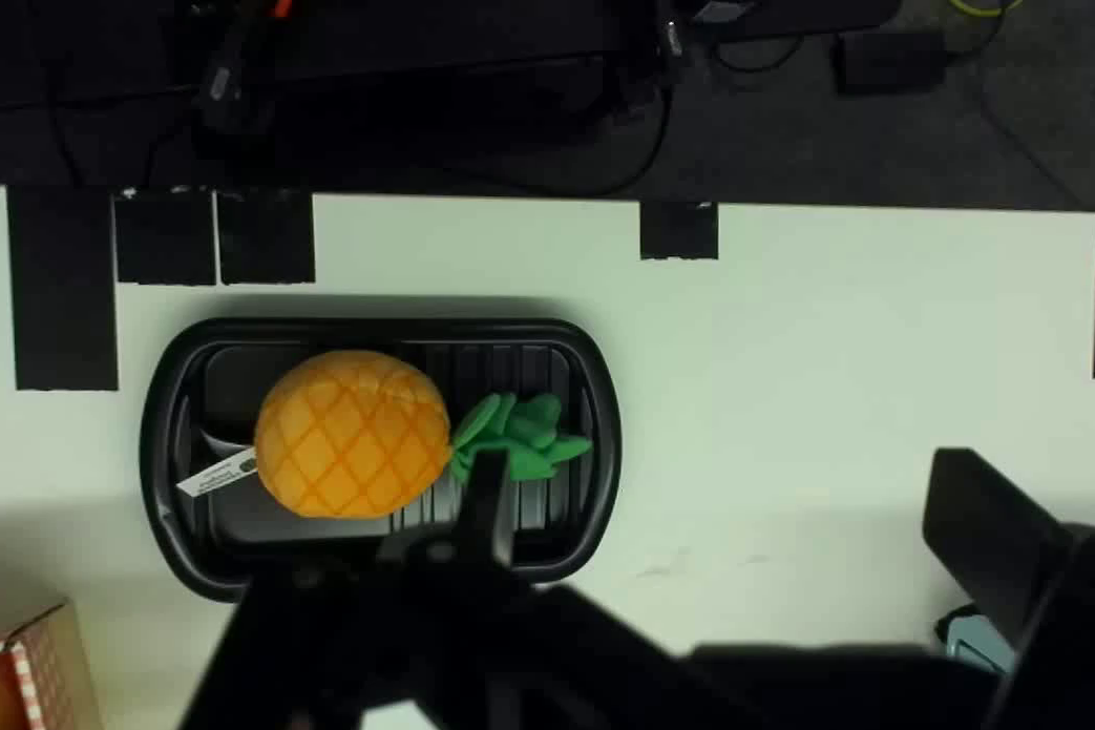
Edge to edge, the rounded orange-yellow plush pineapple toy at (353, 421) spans 9.1cm.
